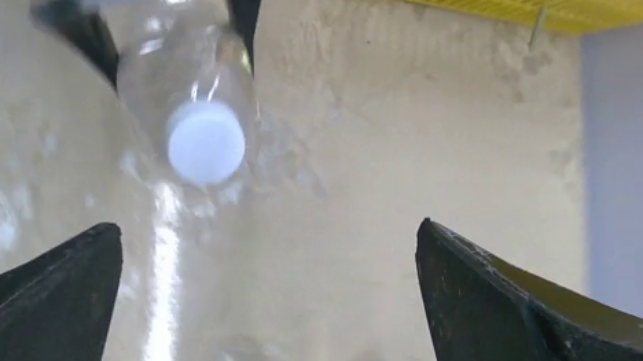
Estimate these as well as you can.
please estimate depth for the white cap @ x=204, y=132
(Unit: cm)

about 26.8 centimetres

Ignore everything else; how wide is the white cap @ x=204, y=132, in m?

about 0.040 metres

